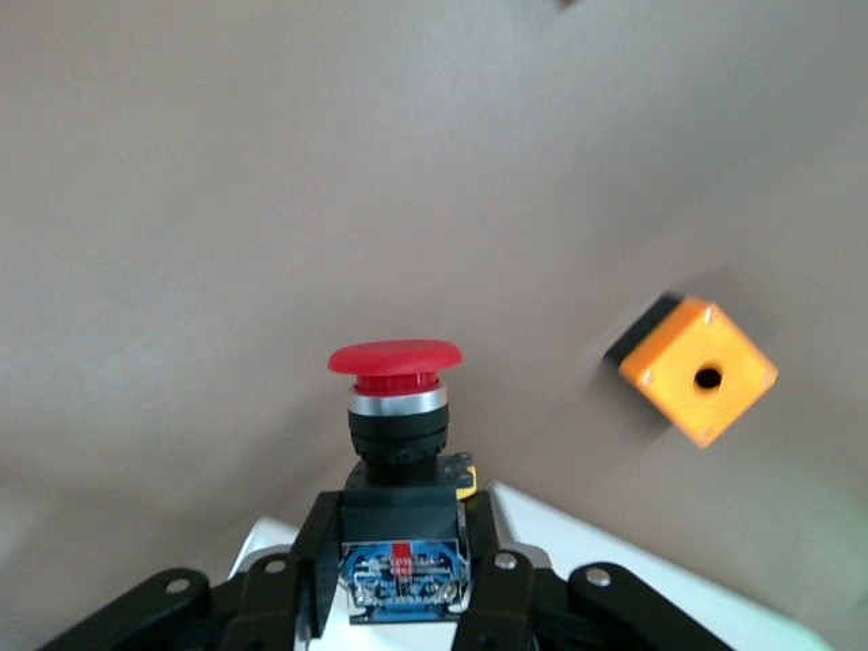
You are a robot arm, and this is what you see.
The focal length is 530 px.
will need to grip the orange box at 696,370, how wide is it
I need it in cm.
My estimate is 10.0 centimetres.

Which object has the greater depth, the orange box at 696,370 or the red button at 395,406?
The orange box is the more distant one.

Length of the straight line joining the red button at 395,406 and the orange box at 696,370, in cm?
roughly 28.6 centimetres

